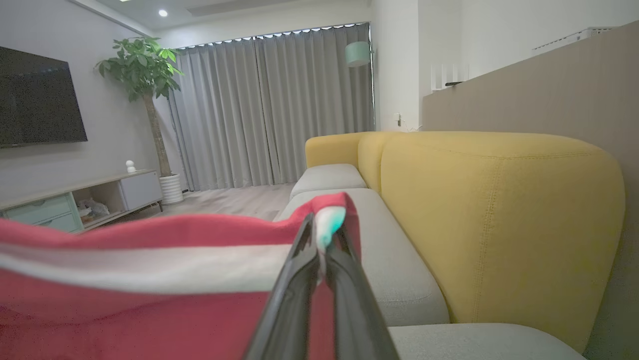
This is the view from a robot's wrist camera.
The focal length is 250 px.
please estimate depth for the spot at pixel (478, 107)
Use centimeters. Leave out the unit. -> 98.6
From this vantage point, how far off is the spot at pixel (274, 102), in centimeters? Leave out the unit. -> 346.9
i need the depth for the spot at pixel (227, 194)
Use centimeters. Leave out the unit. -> 338.0
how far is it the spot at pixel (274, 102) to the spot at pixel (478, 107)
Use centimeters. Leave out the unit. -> 297.0
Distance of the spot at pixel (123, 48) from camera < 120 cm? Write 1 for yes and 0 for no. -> 0
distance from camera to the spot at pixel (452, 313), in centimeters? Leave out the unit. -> 60.0
